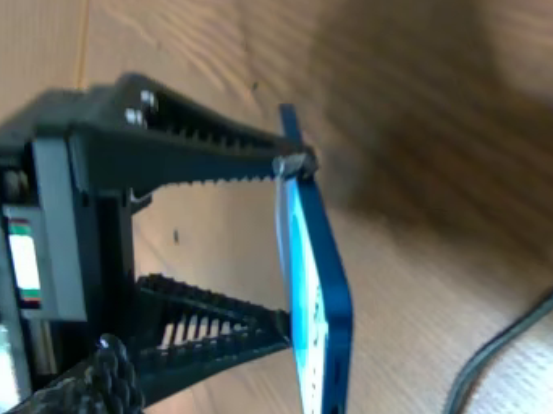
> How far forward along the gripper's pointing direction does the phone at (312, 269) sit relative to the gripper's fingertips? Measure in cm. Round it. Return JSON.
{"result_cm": 5}
